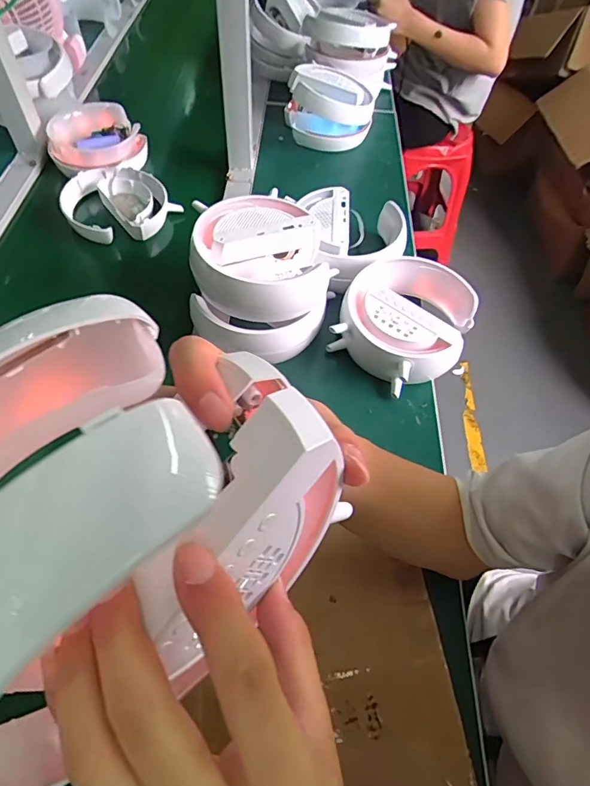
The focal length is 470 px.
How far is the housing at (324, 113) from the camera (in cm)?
81.6
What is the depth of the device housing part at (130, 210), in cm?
71.0
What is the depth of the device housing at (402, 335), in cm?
56.0
